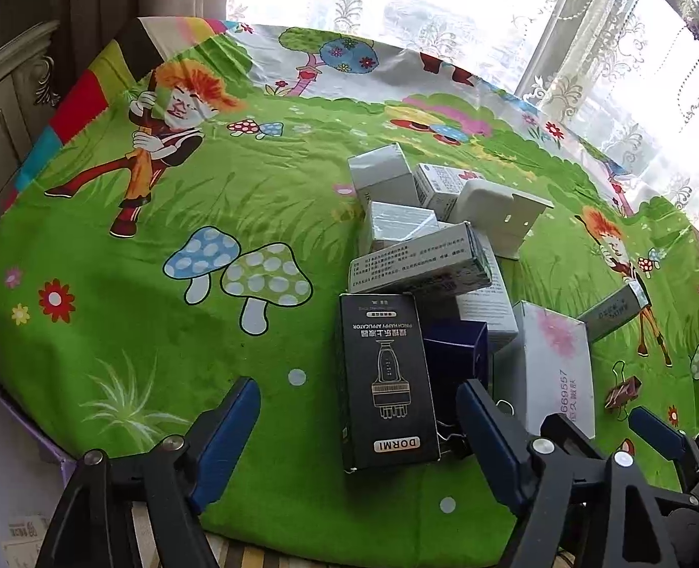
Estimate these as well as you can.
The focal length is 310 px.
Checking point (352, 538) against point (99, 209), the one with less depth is point (352, 538).
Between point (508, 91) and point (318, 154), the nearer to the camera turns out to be point (318, 154).
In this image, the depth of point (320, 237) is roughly 22 cm.
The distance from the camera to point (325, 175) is 26 cm.
